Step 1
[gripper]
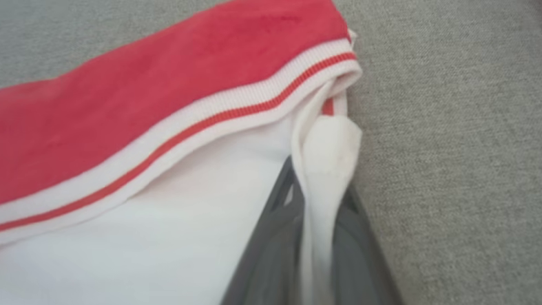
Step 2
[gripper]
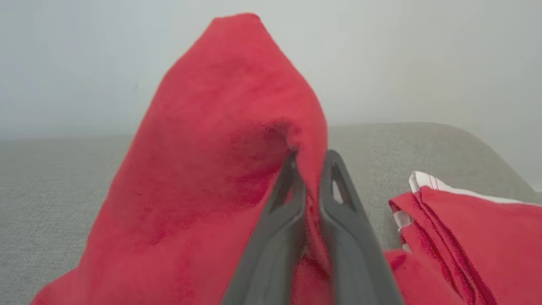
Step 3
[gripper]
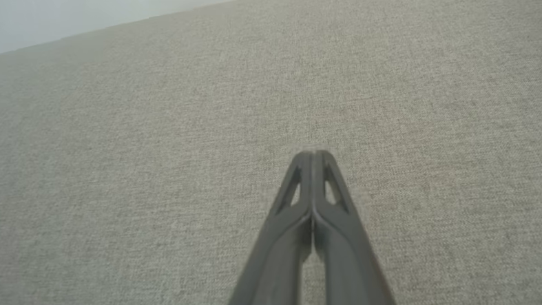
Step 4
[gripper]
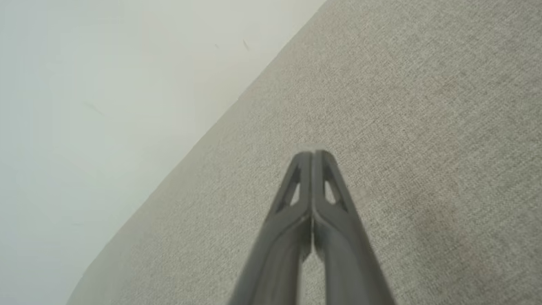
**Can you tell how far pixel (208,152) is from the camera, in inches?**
16.5

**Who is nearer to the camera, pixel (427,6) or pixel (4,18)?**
pixel (427,6)

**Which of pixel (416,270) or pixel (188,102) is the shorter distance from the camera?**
pixel (416,270)

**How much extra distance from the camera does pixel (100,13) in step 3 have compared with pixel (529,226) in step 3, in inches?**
19.9

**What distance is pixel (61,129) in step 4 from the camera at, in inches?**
27.0

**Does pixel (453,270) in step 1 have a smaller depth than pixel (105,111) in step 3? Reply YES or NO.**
YES

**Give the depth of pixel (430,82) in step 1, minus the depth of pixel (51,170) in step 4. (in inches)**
-24.3

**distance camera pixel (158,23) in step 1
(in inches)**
7.1

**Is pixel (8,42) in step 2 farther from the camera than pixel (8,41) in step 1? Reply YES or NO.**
YES

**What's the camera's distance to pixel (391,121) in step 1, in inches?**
4.6

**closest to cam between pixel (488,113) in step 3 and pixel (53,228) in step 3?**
pixel (488,113) in step 3

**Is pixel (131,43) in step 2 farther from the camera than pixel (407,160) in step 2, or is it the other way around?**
pixel (131,43) in step 2

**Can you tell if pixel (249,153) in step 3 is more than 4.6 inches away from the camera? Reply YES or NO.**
YES

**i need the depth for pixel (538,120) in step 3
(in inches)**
5.8

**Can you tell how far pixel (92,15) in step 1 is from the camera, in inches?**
7.9

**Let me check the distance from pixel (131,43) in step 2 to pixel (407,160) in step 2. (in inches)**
17.0

